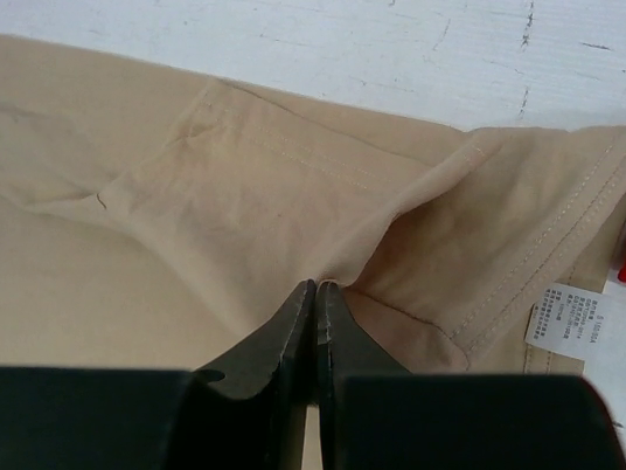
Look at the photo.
In three-dimensional space, how far apart are pixel x=440, y=180 and pixel x=477, y=215? No need to be exact. Tell me briefly.
~2 cm

Estimate depth: pixel x=327, y=228. No need to be exact. Tell me briefly.
23 cm.

Range to pixel x=522, y=129? No need to be exact. Tell me briefly.
Approximately 20 cm.

